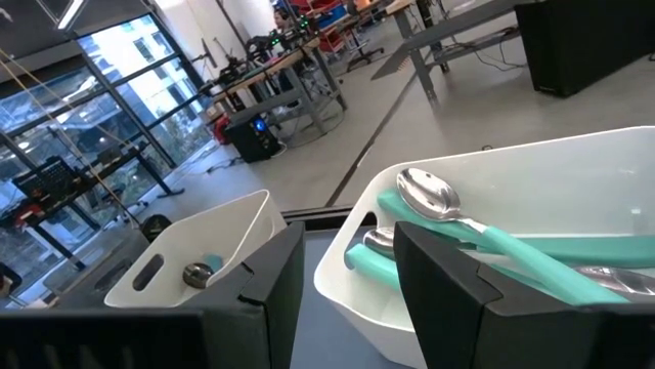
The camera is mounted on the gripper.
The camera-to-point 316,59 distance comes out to 353 cm.
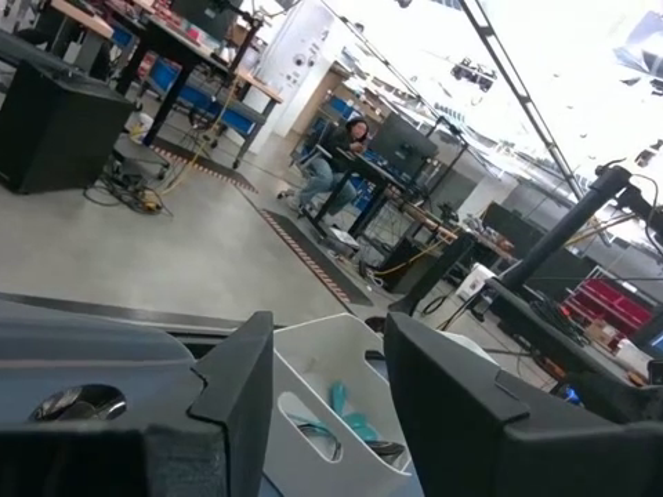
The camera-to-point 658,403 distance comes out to 52 cm.
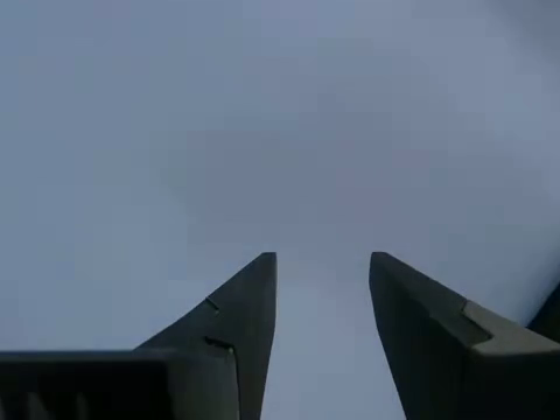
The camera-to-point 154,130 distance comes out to 20 cm.
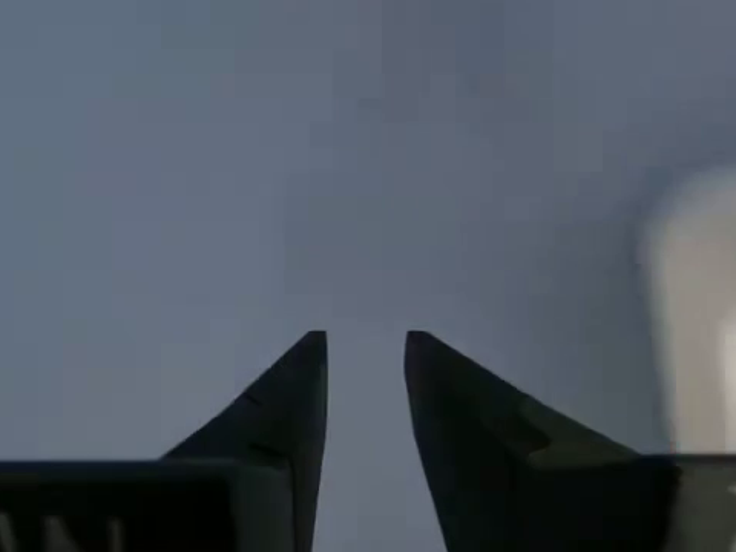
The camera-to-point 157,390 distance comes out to 23 cm.
